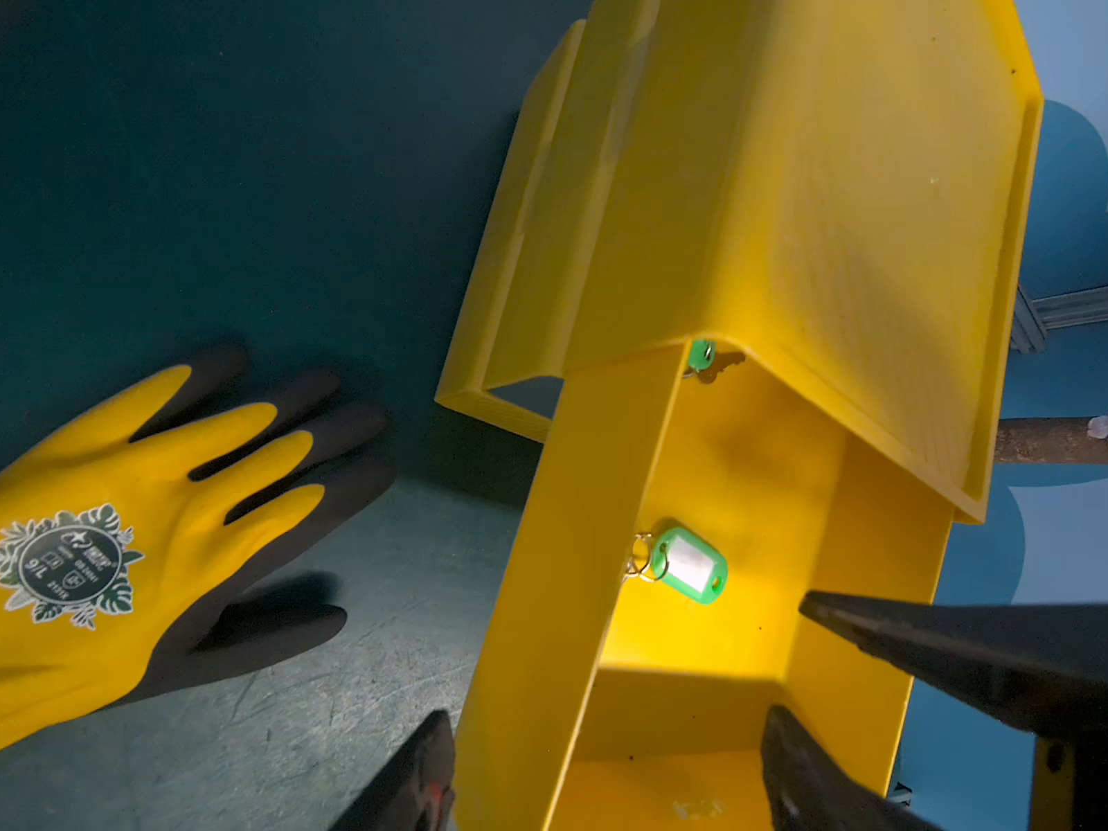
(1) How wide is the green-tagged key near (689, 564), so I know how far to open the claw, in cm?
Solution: 2.2 centimeters.
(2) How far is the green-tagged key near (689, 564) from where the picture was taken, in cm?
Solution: 19.4 centimeters.
